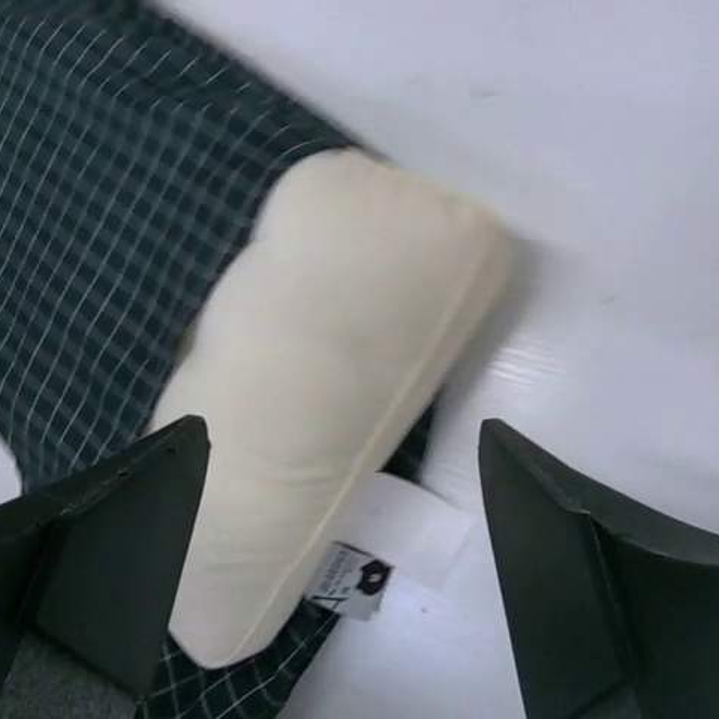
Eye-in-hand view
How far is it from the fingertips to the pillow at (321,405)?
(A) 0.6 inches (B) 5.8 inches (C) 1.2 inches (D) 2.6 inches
B
